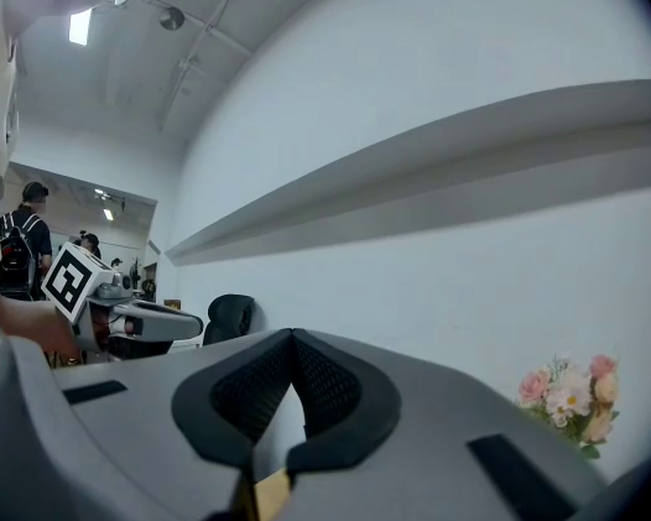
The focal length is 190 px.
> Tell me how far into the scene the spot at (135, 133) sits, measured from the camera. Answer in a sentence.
The distance between the lens and the spot at (135, 133) is 1355 millimeters.
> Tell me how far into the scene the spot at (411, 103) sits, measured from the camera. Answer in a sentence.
The distance between the lens and the spot at (411, 103) is 290 millimeters.
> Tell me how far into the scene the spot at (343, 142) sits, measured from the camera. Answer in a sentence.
The distance between the lens and the spot at (343, 142) is 383 millimeters.
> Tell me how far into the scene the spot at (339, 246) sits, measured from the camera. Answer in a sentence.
The distance between the lens and the spot at (339, 246) is 560 millimeters.
